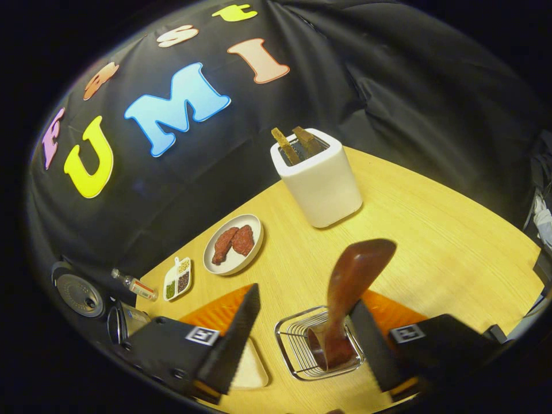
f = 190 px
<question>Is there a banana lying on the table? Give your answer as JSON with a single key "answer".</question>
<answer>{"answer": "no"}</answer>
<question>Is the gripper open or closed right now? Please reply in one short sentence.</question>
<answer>The gripper is open.</answer>
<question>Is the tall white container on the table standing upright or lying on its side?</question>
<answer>Standing upright</answer>
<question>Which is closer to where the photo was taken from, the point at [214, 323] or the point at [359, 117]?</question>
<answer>the point at [214, 323]</answer>
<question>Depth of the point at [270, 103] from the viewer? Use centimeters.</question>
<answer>60.6 cm</answer>
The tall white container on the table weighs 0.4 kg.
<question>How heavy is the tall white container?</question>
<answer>0.4 kg</answer>
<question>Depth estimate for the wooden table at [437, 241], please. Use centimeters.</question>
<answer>19.4 cm</answer>
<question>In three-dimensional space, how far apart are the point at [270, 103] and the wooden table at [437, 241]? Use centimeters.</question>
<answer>71.3 cm</answer>
